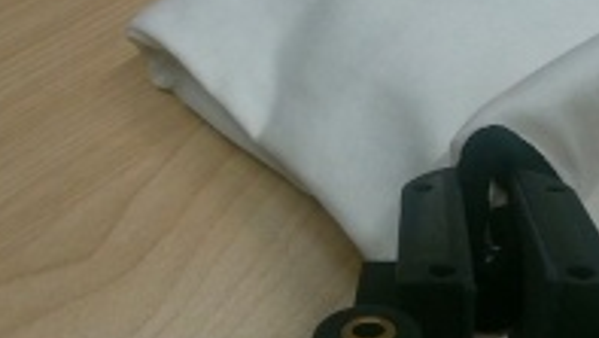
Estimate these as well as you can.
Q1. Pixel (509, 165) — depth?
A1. I'd say 4.4 inches.

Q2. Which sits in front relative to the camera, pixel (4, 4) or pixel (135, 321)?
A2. It's pixel (135, 321).

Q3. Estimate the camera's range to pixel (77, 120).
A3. 7.8 inches or so.

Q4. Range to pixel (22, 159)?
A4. Maybe 7.5 inches.

